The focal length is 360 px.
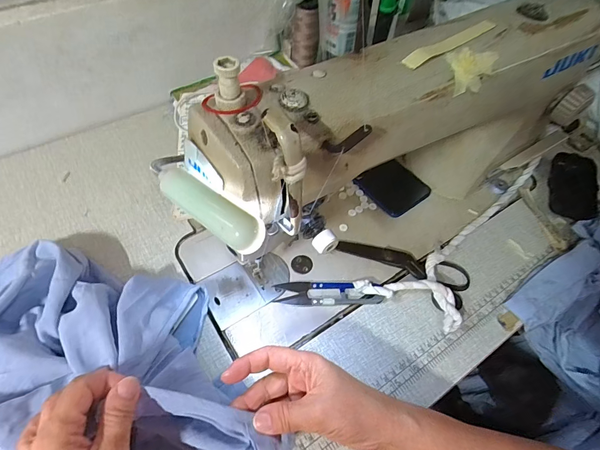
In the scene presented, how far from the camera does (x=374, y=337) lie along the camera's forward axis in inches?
14.54

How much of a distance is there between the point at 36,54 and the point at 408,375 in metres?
0.55

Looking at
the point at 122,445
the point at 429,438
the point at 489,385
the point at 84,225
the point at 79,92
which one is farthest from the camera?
the point at 489,385

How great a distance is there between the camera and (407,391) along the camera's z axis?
34.2cm

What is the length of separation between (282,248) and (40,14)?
1.262ft

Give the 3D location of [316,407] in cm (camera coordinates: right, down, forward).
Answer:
(1.2, 13.7, 26.6)

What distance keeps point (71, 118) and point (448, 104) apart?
19.29 inches

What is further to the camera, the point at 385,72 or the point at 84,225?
the point at 84,225

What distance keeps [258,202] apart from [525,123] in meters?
0.34

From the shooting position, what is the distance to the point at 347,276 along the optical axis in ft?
1.34

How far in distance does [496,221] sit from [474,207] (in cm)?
3.3

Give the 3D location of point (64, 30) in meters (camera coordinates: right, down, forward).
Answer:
(-0.278, -0.230, 0.421)

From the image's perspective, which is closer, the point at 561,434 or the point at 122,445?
the point at 122,445

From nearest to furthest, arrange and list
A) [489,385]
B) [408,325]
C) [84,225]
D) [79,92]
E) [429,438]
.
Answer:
[429,438], [408,325], [84,225], [79,92], [489,385]

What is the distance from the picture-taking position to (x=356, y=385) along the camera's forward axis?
0.28 m

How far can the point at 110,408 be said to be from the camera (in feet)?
0.81

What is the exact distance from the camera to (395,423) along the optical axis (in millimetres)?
273

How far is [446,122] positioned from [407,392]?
252mm

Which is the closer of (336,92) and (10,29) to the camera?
(336,92)

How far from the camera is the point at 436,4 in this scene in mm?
655

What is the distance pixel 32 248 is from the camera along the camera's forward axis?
367mm

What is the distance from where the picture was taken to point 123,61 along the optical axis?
482 millimetres

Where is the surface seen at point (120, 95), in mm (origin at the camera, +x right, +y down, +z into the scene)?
(-258, -185, 512)
